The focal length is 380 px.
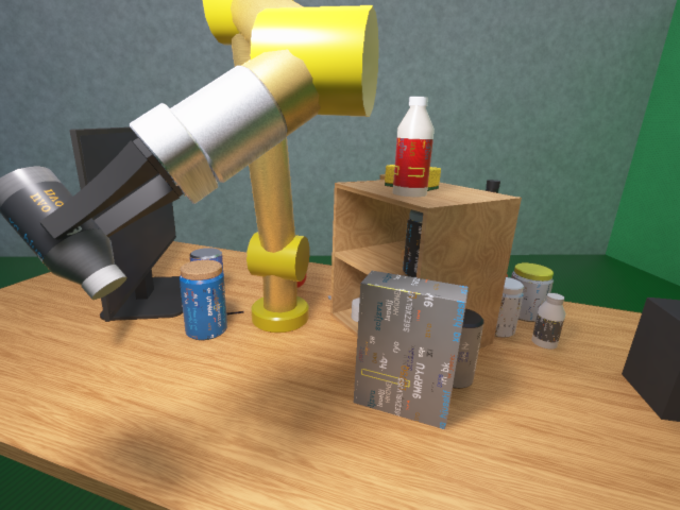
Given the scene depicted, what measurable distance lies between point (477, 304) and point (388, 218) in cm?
27.6

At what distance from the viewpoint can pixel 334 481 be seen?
18.14 inches

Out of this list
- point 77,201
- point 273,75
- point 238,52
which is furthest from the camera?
point 238,52

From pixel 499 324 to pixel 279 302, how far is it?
457 mm

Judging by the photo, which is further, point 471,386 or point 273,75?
point 471,386

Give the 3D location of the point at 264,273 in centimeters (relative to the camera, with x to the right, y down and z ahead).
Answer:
(-15.4, 3.8, 76.5)

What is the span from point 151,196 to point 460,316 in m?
0.381

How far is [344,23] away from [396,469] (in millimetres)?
500

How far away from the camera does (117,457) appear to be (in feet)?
1.581

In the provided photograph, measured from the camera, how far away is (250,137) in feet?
1.069

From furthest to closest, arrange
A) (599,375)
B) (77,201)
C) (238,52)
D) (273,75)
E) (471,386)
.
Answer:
(599,375), (471,386), (238,52), (273,75), (77,201)

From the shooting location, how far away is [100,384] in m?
0.612

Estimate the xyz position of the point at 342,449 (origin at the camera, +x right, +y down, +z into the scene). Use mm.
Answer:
(4, 261, 506)

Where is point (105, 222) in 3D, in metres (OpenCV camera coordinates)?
(-0.211, -0.029, 0.341)

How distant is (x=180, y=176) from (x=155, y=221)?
2.314 ft

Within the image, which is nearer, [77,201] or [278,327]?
[77,201]

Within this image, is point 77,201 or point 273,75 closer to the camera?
point 77,201

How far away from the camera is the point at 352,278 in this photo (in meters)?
0.853

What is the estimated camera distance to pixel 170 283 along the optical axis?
0.971m

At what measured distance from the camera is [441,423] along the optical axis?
0.545m

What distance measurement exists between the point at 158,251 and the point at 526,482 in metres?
0.881

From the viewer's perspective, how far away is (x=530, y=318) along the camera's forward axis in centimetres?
85.7

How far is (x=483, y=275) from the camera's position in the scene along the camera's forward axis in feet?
2.248
